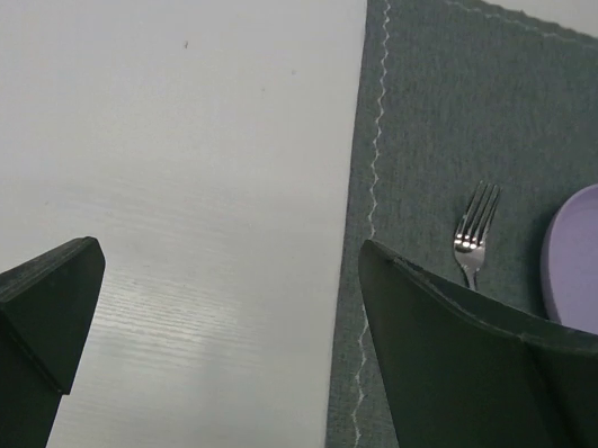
How far past the fingertips, in the pointing direction, is the lilac plate near (569, 260)?
A) 17.9 in
B) 8.6 in
C) 4.1 in
Answer: C) 4.1 in
Project the fingertip-to-fork near (471, 233) vector onto the approach axis: how long is it?
A) 1.7 in
B) 2.8 in
C) 4.5 in
D) 1.1 in
Answer: C) 4.5 in
Determine how far the end effector tips are from the grey placemat near (479, 91).
A) 8.4 in
B) 14.4 in
Answer: B) 14.4 in
How far left or right of the fingertips is the fork near (471, 233)?
A) 7.2 in to the right
B) 7.2 in to the left
Answer: A) 7.2 in to the right
